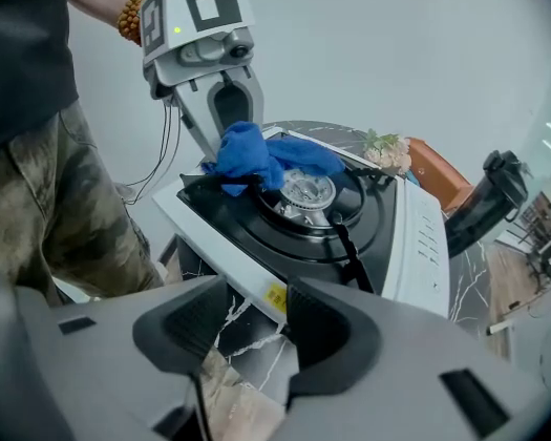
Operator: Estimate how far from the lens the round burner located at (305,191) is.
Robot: Around 18.3 centimetres.
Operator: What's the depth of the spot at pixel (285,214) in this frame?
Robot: Close to 15.9 centimetres.
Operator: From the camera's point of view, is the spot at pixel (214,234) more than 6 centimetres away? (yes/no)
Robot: Yes
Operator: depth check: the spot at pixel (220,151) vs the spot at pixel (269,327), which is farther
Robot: Looks like the spot at pixel (269,327).
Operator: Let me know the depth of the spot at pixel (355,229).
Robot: Maybe 14.5 centimetres.
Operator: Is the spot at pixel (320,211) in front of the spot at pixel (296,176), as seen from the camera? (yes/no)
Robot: Yes
